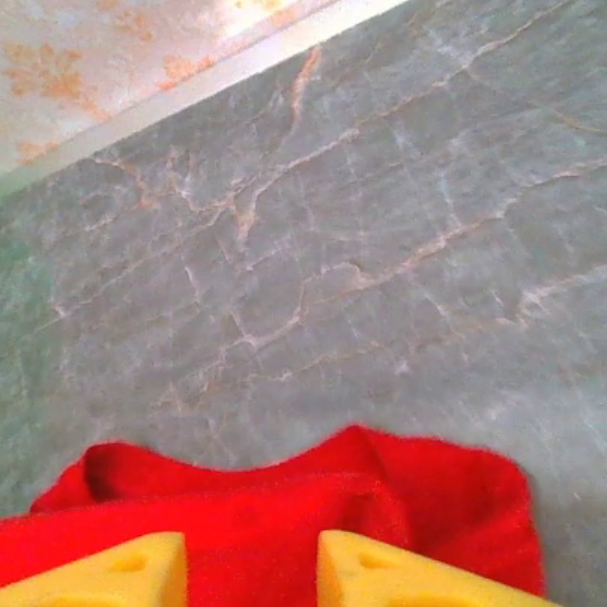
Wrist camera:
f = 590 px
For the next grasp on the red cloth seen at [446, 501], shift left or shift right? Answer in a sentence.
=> In this image, the red cloth sits on the gripper's right.
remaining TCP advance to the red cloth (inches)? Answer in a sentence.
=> In the gripper's forward direction, the gap from the tips to the red cloth measures 3.6 inches.
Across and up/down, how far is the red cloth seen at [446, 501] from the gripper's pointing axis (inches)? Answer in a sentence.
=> In the gripper's frame, pointing the fingers straight at the red cloth seen at [446, 501] calls for a shift of 2.7 inches to the right and 2.7 inches down.
